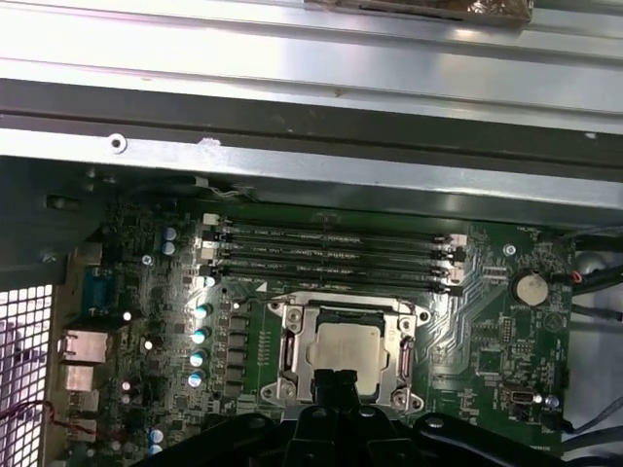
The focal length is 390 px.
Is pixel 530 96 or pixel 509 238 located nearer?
pixel 509 238

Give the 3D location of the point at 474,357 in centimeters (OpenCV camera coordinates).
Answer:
(10.5, 7.6, 24.5)

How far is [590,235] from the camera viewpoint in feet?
0.85

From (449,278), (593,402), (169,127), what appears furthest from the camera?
(593,402)

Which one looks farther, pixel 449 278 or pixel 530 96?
pixel 530 96

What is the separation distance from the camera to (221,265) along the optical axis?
23.9cm

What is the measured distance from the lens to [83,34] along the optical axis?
0.871 ft

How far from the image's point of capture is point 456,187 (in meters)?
0.10

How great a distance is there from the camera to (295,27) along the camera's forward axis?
27.0 centimetres

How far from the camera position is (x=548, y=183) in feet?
0.32

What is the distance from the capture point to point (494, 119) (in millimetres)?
274

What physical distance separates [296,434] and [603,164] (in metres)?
0.10

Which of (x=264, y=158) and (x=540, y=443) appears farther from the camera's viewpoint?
(x=540, y=443)

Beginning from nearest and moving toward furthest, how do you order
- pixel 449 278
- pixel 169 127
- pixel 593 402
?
pixel 169 127
pixel 449 278
pixel 593 402

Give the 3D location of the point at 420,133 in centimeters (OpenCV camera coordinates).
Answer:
(2.7, -2.6, 9.5)

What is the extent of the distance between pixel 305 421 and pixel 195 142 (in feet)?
0.27

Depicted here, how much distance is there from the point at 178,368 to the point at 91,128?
184 millimetres

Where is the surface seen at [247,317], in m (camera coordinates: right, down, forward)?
(-0.038, 0.050, 0.241)

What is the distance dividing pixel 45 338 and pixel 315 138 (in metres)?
0.19

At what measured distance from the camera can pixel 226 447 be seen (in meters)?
0.10

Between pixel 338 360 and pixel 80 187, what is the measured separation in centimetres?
16.7

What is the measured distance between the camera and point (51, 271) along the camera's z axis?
7.87 inches
